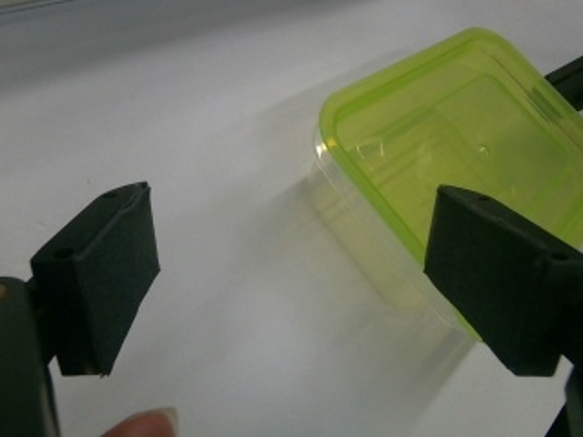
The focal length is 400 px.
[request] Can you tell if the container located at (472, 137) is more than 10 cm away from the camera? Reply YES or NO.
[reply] YES
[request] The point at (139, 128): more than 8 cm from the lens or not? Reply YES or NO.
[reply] YES
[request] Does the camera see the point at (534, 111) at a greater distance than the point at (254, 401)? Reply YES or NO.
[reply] YES
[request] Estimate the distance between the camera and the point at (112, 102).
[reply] 17.7 cm
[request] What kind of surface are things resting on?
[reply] A plain, whitish flat surface
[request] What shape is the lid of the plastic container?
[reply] Rectangular with rounded corners
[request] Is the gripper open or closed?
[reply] The gripper is open, with its two jaws spread apart.
